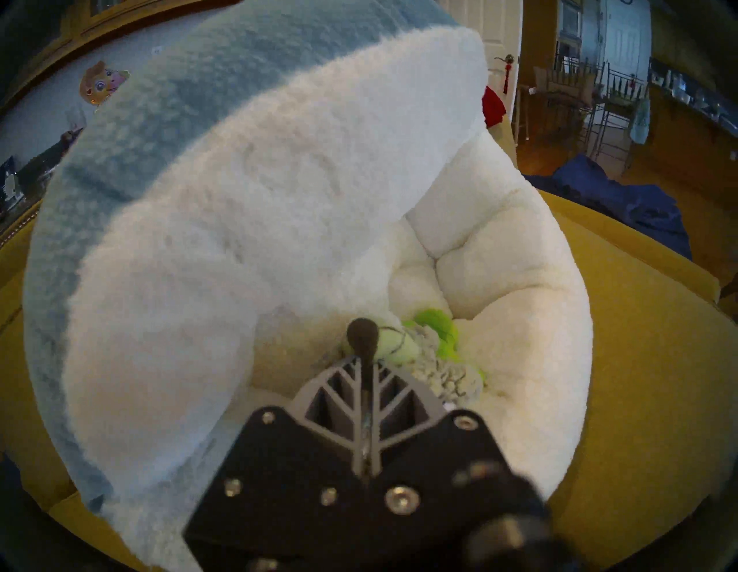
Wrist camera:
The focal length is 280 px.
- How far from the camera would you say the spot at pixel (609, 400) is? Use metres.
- Roughly 0.291 m.
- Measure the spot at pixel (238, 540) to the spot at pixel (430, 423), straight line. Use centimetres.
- Roughly 5.5 cm.
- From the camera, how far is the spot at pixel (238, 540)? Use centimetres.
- Roughly 4.3 cm.
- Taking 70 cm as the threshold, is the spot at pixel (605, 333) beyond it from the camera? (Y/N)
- N.
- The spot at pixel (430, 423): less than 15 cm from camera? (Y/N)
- Y.
